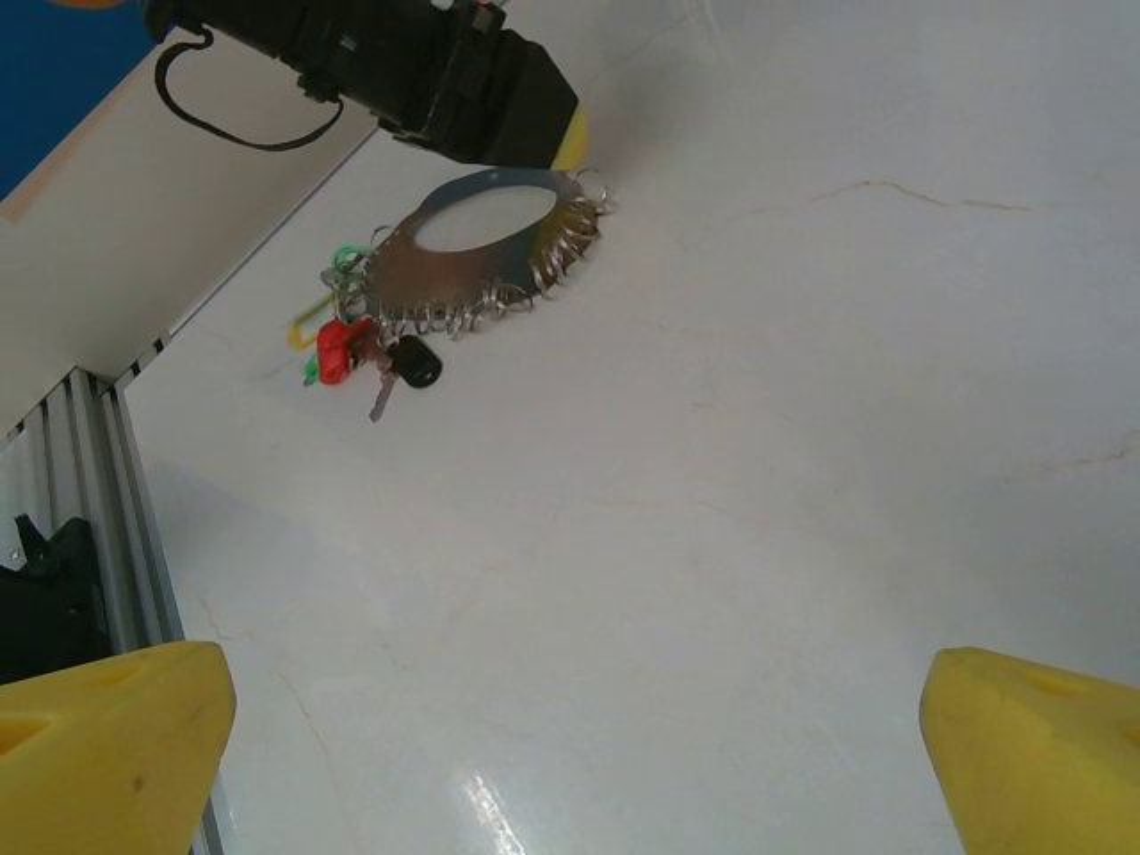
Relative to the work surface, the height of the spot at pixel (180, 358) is 0.000 m.
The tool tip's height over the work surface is 0.161 m.
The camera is 0.248 m above the work surface.
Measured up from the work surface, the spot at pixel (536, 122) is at 0.071 m.
